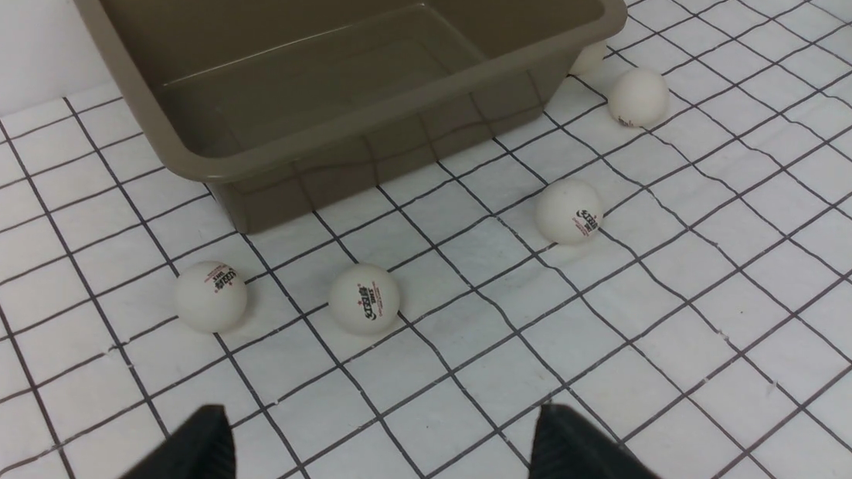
**Question:** What is the depth value of the ball near column 212, row 290? A rough figure will do. Say it as you would aloud.
**Answer:** fifteen inches

**Question:** Determine whether the ball near column 212, row 290 is wider than 3 inches. Reply YES or NO.
**Answer:** NO

